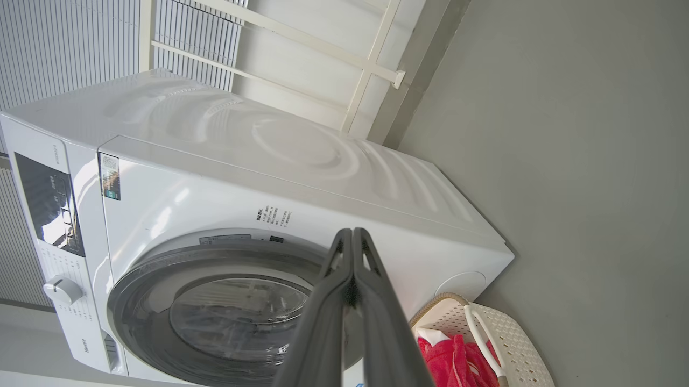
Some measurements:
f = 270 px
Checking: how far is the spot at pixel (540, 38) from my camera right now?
Maybe 59.1 centimetres.
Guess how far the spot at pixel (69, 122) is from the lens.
Estimated at 33.7 centimetres.
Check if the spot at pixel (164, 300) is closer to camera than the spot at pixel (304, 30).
yep
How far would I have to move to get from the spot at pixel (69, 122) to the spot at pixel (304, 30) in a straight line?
Approximately 105.9 centimetres.
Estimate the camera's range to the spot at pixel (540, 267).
Depth: 48.8 centimetres.
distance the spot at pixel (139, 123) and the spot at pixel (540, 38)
It's about 84.0 centimetres.
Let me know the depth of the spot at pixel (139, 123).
Around 40.2 centimetres.
